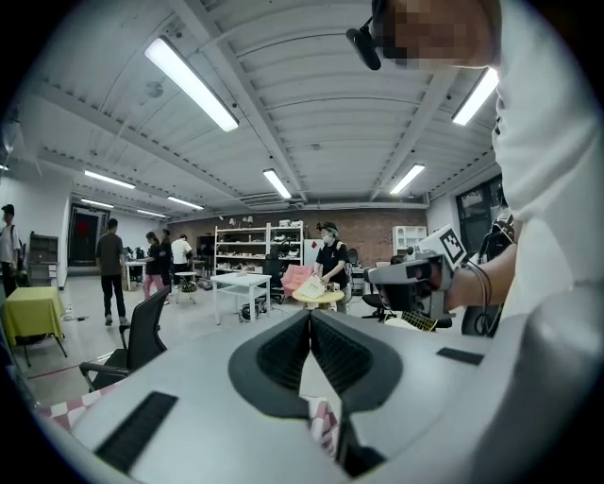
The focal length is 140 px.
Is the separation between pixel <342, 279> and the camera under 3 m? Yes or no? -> Yes
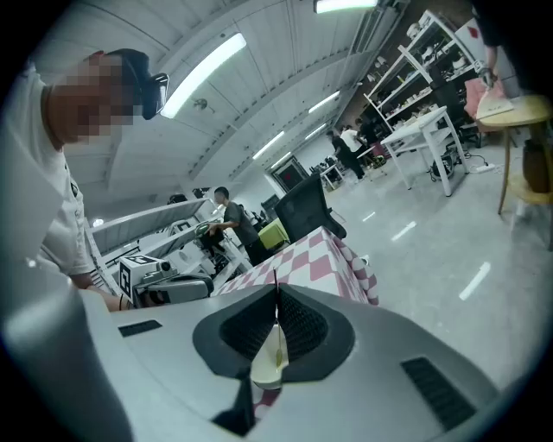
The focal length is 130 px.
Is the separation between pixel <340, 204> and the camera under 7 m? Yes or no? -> Yes
